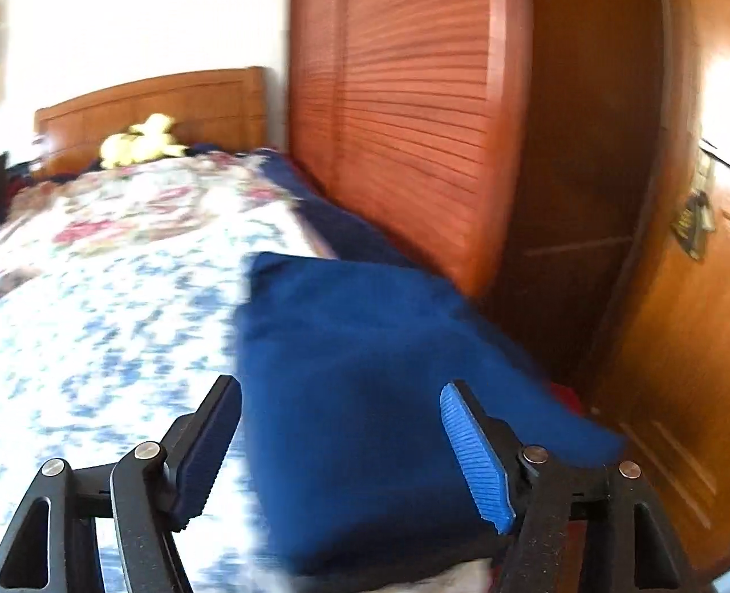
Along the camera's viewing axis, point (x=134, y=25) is 119.6 centimetres out.
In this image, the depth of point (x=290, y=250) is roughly 66.0 centimetres.
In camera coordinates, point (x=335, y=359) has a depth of 24.7 centimetres.
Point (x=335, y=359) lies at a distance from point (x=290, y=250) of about 45.1 centimetres.
